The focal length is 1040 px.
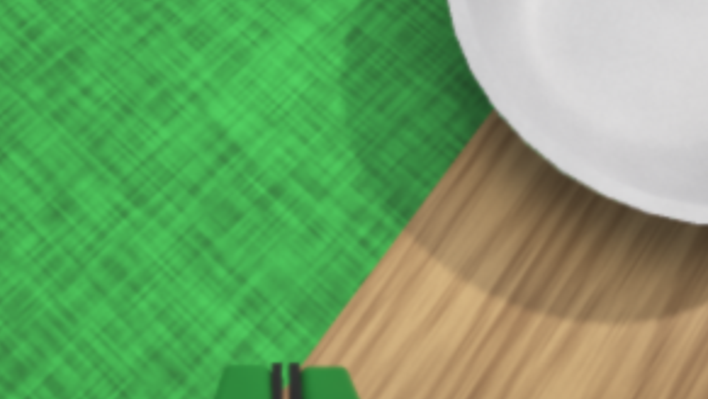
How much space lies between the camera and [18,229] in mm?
181

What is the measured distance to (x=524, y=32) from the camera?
200 millimetres

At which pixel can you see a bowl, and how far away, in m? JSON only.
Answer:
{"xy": [692, 13], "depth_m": 0.206}

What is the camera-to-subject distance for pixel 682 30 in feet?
0.67

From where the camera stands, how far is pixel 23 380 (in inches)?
6.81

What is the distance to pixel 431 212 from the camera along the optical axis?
0.626ft

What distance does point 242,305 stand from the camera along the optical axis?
18.2 cm
